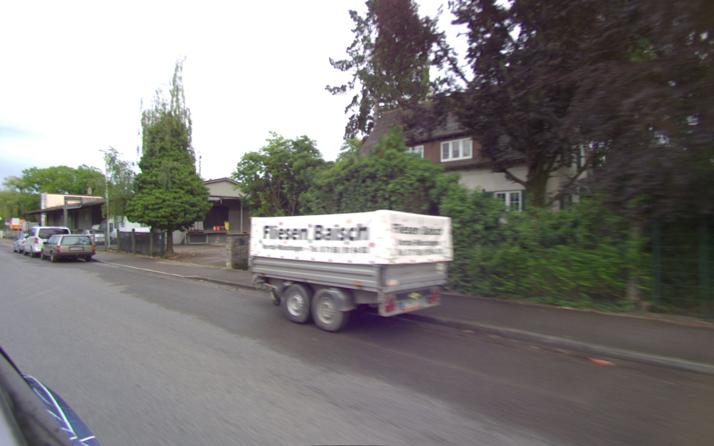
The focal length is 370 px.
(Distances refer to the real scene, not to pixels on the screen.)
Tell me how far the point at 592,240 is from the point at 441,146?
13.0 m

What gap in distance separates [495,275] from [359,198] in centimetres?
392

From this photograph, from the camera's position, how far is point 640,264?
6.16 m

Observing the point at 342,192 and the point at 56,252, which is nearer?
the point at 342,192

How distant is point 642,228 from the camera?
625cm

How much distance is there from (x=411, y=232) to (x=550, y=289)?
3820mm

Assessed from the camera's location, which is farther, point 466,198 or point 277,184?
point 277,184

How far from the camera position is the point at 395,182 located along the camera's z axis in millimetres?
9421

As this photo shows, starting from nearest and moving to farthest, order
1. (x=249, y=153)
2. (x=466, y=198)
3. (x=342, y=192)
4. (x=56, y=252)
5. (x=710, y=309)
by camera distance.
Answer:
(x=710, y=309), (x=466, y=198), (x=342, y=192), (x=249, y=153), (x=56, y=252)

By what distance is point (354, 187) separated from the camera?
33.0 ft

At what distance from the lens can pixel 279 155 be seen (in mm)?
14809

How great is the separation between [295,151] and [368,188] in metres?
6.52

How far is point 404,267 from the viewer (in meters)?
5.14

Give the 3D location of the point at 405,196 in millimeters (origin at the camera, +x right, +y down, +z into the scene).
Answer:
(1341, -609, 9242)

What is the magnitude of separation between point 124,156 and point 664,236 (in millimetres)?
22246

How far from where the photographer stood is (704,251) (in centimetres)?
609

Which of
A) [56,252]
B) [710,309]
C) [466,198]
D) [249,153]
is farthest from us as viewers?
[56,252]

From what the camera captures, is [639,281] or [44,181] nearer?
[639,281]

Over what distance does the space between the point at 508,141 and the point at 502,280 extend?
6829mm

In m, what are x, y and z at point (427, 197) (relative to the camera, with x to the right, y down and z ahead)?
(1.87, -0.59, 9.09)

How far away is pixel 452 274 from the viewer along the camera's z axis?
606 cm

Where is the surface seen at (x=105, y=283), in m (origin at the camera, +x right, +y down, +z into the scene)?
(-7.50, 1.83, 11.30)

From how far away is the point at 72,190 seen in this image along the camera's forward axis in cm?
7563
